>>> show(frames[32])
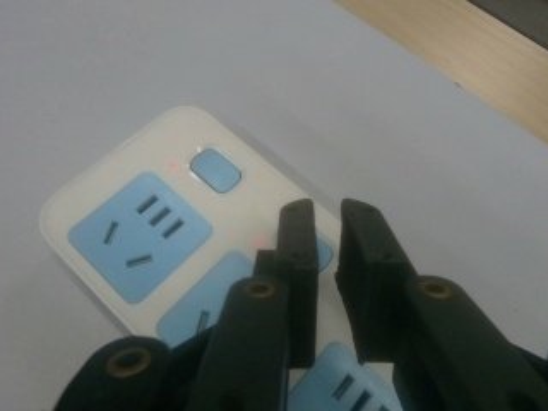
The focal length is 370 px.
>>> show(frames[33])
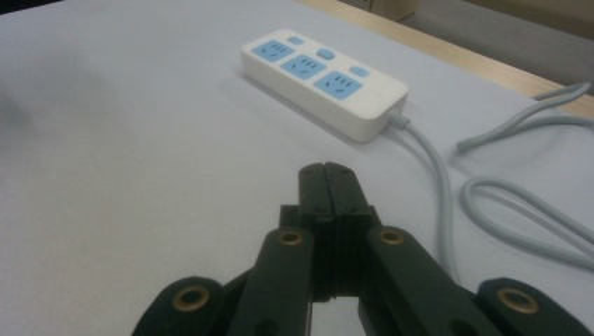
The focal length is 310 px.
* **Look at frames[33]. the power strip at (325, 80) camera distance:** 27.8 cm.
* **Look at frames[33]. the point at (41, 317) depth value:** 17.2 cm.
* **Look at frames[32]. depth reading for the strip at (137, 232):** 12.3 cm.
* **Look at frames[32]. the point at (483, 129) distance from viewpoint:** 18.5 cm.
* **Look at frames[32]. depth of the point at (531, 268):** 15.6 cm.
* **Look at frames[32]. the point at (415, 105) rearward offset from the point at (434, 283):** 11.7 cm.
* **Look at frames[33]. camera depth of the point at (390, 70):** 34.8 cm.
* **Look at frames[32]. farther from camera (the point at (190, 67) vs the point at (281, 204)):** The point at (190, 67).
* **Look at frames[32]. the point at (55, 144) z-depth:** 16.9 cm.
